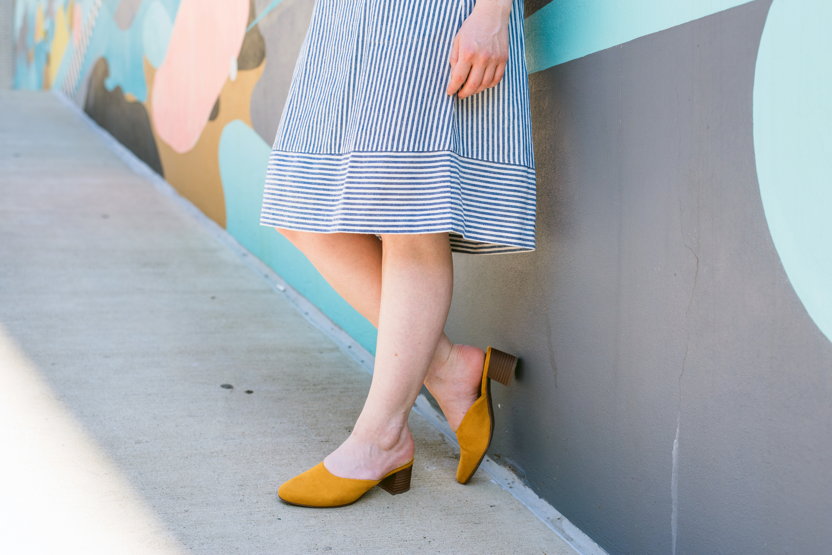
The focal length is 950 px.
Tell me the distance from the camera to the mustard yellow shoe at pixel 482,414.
Maybe 5.2 feet.

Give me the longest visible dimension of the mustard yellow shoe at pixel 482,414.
0.8 feet, roughly.

